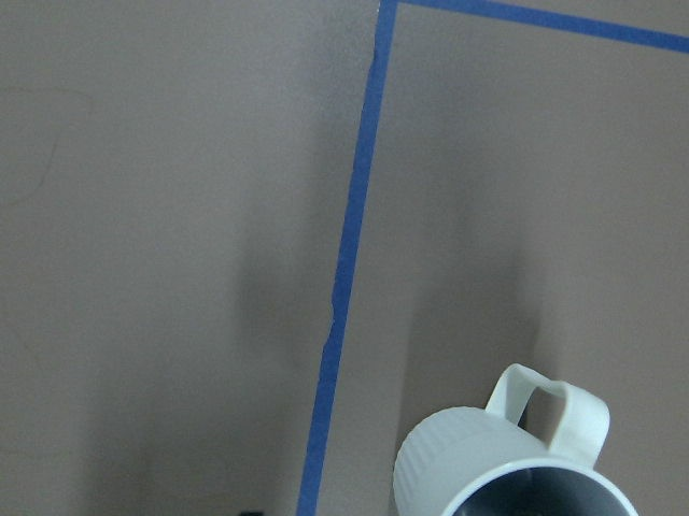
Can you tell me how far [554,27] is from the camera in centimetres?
28.8

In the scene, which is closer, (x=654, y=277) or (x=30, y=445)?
(x=30, y=445)

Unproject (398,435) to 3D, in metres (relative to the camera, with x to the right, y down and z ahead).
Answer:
(0.028, 0.096, 0.267)

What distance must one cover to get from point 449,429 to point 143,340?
0.538 feet

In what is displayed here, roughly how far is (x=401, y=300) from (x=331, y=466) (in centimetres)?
9.6

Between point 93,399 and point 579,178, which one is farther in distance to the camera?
point 579,178

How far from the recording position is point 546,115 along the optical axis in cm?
28.4

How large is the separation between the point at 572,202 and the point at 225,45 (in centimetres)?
21.4

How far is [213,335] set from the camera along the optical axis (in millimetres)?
266

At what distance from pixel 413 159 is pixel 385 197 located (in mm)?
27

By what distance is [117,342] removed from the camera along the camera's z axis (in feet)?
0.867

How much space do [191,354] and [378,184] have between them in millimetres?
137

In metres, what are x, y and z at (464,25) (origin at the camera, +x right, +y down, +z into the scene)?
(0.068, -0.133, 0.286)

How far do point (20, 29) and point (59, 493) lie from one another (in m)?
0.252

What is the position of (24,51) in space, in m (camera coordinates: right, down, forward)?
(-0.178, -0.114, 0.273)

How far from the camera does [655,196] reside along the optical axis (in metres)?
0.283

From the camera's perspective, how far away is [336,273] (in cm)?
27.2

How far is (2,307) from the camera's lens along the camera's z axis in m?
0.263

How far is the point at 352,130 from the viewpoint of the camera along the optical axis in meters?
0.278

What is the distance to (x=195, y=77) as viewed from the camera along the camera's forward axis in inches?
10.88
